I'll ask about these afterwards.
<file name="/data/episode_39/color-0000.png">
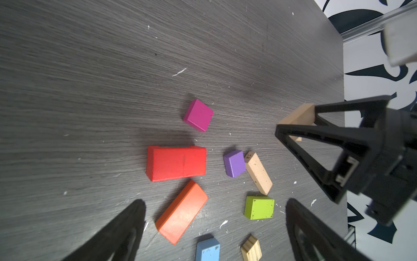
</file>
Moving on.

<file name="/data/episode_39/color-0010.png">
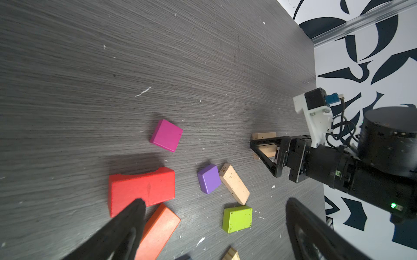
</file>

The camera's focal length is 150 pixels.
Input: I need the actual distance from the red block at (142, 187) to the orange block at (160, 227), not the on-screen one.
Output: 5.6 cm.
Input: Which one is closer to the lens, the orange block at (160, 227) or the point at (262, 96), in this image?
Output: The orange block at (160, 227).
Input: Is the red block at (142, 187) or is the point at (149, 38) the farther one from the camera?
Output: The point at (149, 38).
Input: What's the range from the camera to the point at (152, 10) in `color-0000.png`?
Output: 17.3 cm.
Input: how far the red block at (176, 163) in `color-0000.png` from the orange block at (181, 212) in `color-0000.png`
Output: 5.8 cm.
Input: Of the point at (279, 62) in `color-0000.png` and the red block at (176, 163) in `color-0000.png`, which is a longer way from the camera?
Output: The point at (279, 62) in `color-0000.png`.
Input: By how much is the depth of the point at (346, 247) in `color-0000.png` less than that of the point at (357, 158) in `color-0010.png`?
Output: 13.7 cm.
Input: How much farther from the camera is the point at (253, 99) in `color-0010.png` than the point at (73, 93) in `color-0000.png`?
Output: 19.3 cm.
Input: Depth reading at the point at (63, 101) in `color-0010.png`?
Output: 13.5 cm.
